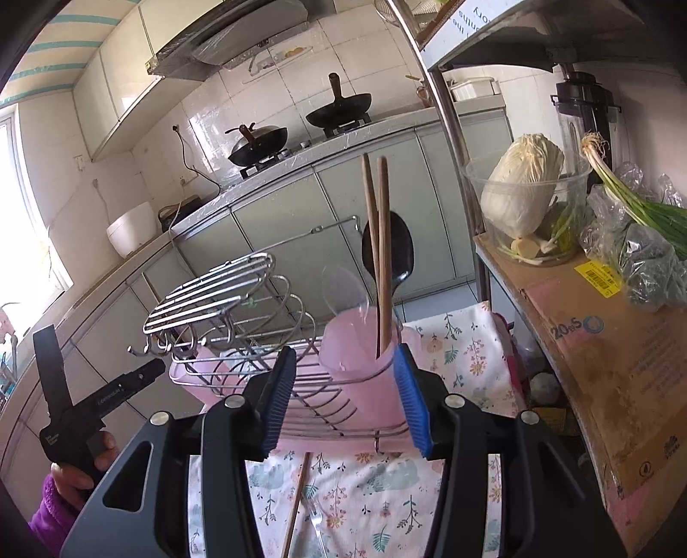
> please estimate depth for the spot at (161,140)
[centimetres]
It's about 129.1 cm away.
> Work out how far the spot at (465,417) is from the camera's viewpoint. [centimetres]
Approximately 6.7 cm.
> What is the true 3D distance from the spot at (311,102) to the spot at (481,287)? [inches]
About 50.6 in apart.
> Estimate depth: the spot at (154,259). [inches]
Maybe 37.0 in.
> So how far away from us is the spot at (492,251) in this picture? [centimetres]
Approximately 42.2 cm.
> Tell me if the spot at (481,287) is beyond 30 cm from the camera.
Yes
